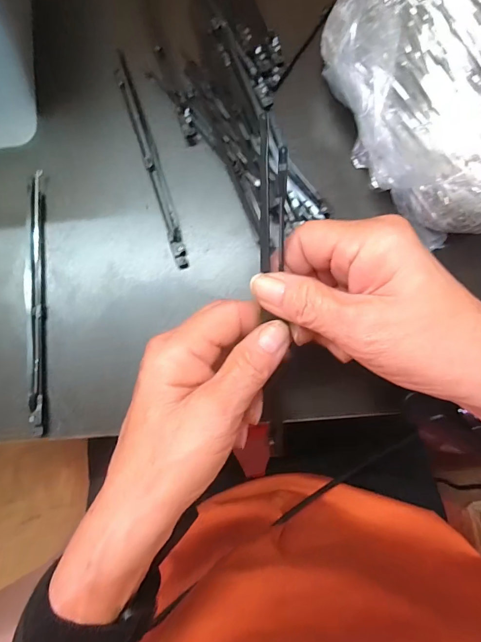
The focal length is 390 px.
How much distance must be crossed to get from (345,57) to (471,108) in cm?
9.6

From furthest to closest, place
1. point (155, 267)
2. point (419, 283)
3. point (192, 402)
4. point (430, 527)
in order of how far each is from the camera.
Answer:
point (430, 527) → point (155, 267) → point (192, 402) → point (419, 283)

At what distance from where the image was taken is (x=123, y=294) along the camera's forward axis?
287mm

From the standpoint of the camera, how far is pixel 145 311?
11.24 inches

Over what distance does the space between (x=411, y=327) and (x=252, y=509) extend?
10.71 inches

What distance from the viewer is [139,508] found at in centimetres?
17.4

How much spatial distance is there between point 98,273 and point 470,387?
0.808ft

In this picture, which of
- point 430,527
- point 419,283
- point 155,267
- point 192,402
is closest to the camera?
point 419,283

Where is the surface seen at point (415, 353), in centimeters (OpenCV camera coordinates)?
(7.2, 1.3, 15.9)

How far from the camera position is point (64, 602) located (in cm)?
18.1

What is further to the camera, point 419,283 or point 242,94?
point 242,94

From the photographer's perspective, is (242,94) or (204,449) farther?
(242,94)

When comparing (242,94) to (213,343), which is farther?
(242,94)

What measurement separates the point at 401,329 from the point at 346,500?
27.2cm

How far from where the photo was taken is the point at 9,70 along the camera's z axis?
0.267 metres

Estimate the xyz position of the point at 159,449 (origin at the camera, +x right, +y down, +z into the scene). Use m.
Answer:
(-0.036, 0.057, 0.175)

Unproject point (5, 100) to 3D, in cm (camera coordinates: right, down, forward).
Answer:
(-17.0, -16.0, 27.7)

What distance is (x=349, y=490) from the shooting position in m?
0.381

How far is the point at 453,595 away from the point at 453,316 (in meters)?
0.220

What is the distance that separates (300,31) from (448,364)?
0.297 m

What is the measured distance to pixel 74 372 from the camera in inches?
11.14

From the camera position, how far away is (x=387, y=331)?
0.160 m

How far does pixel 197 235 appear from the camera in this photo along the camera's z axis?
293 mm
